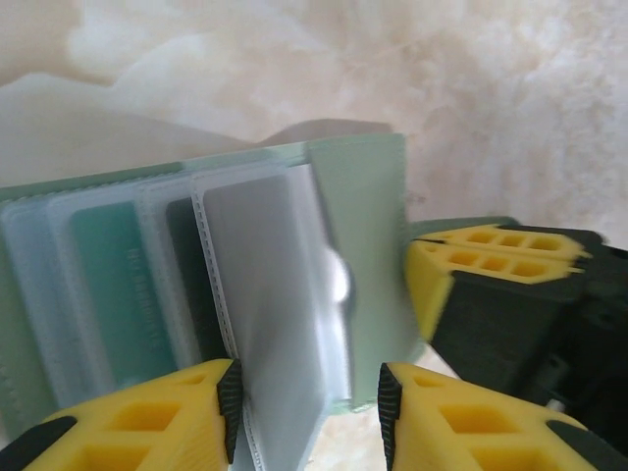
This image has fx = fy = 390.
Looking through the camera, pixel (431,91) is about 19.2 cm away.
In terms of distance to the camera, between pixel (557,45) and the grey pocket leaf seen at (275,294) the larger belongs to pixel (557,45).
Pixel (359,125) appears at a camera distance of 16.3 cm.
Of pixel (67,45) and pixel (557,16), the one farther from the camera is pixel (557,16).
